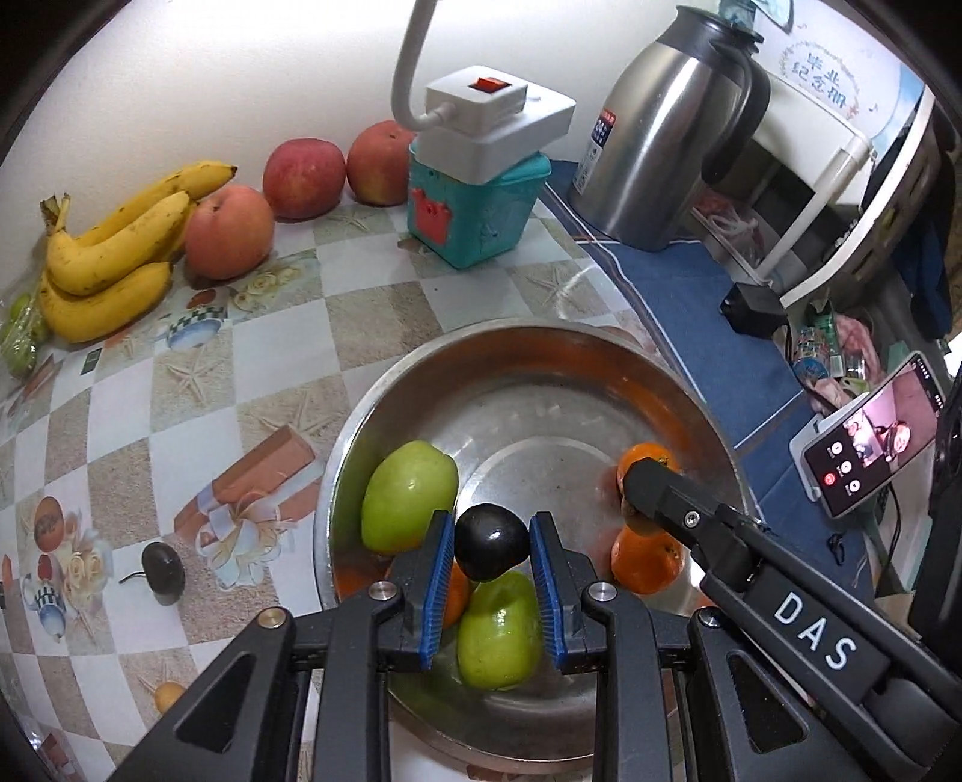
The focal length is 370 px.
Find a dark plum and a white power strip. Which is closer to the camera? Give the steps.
Dark plum: at (490, 543), depth: about 11.7 cm
White power strip: at (493, 130), depth: about 14.7 cm
Comparison: 11.7 < 14.7
Closer: dark plum
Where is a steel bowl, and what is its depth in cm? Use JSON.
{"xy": [511, 346], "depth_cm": 20.2}
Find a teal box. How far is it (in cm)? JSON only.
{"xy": [475, 208], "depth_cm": 20.3}
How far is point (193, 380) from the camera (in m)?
0.175
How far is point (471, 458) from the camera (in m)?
0.195
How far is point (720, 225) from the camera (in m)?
0.389
